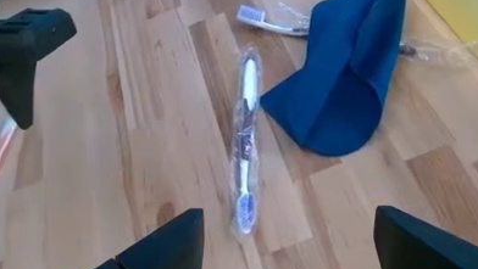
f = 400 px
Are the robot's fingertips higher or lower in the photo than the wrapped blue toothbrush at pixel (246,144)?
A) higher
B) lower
B
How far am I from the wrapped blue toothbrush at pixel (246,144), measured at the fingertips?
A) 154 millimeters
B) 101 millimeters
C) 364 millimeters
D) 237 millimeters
D
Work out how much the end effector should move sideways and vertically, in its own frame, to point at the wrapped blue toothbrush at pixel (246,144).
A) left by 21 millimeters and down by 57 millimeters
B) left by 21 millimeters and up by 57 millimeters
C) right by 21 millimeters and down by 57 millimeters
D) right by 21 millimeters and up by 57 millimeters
A
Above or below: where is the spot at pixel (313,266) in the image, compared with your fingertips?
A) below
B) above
A
